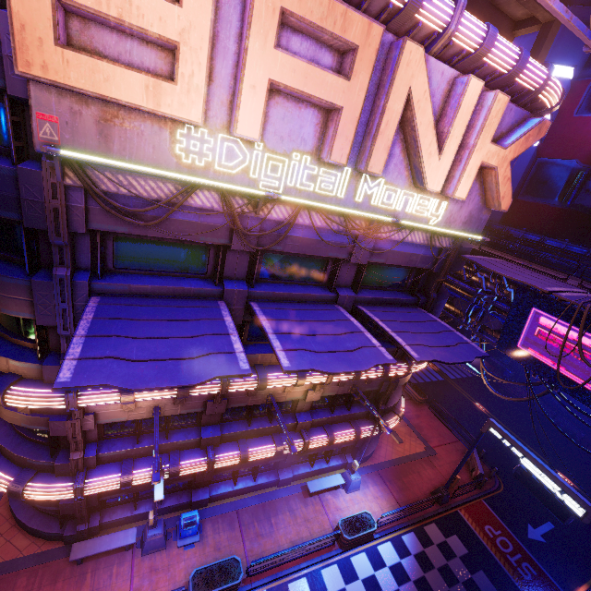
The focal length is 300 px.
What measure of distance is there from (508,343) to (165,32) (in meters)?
20.3

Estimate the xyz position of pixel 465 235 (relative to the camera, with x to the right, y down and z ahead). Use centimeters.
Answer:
(695, -247, 1205)

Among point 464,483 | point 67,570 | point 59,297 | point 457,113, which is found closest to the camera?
point 59,297

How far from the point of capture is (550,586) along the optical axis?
659 inches

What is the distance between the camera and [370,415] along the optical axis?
59.9 feet

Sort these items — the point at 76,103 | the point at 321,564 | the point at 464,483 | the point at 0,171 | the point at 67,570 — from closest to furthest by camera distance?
1. the point at 76,103
2. the point at 0,171
3. the point at 67,570
4. the point at 321,564
5. the point at 464,483

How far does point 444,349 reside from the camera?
449 inches

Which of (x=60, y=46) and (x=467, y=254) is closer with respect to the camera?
(x=60, y=46)

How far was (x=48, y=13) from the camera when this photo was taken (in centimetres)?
528

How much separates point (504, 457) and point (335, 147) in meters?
29.6

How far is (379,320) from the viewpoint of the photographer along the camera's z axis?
12352 mm

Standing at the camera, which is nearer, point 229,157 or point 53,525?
point 229,157

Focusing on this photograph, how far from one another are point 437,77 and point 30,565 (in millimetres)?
24259

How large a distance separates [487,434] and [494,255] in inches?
752

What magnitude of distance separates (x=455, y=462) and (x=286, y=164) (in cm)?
2565

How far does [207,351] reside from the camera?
25.9ft

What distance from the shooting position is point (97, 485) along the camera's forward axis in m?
11.8

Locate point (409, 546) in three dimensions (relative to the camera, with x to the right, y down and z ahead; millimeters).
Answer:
(6537, 14370, 16938)

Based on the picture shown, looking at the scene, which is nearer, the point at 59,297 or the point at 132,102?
the point at 132,102

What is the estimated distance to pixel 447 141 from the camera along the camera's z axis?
9.60m

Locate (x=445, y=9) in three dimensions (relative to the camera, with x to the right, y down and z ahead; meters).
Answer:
(4.37, -8.32, 8.60)

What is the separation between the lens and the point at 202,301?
34.0 ft

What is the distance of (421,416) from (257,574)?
18714 mm
